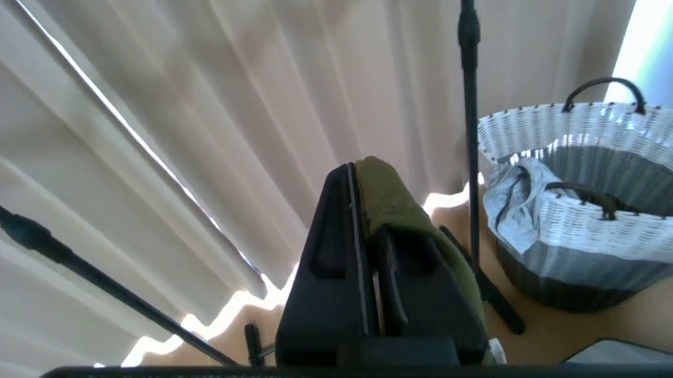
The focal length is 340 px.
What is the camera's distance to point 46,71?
61.5 centimetres

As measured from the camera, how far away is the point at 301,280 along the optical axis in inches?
3.27

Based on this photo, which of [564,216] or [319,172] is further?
[319,172]

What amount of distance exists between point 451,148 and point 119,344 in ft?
4.359

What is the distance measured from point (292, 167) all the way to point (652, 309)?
40.05 inches

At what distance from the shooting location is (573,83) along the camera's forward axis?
113.5 cm

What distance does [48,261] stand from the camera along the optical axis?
2.801 feet

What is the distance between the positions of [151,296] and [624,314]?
1364 mm

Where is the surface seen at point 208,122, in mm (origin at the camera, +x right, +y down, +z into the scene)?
(-284, -150, 796)

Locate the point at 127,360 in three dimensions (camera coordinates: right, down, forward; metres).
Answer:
(-0.734, 0.626, 1.230)

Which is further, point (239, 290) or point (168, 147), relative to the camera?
point (239, 290)

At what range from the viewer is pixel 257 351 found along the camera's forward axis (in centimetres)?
111.8

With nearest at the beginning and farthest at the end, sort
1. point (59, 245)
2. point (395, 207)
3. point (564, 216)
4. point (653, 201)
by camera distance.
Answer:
point (395, 207)
point (59, 245)
point (564, 216)
point (653, 201)

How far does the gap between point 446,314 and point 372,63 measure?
84.1cm

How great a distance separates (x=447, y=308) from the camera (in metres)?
0.075

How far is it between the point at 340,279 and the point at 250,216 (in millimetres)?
976

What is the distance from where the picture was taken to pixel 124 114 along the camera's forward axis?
69.5 cm

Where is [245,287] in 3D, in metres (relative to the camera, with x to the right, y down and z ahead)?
(-0.297, 0.344, 1.182)

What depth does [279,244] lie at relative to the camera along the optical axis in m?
1.148

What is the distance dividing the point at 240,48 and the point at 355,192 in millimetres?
716

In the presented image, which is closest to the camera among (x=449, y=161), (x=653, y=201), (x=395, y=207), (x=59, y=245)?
(x=395, y=207)

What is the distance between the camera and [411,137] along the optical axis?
103.1cm

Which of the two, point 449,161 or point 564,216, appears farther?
point 449,161
